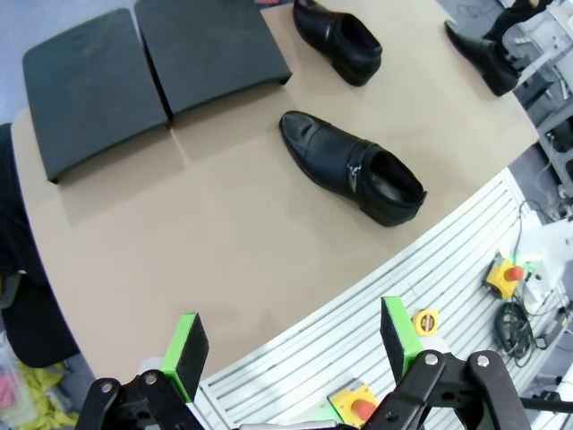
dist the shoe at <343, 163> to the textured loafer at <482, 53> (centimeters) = 60
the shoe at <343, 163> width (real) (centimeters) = 10
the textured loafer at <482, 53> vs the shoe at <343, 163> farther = textured loafer
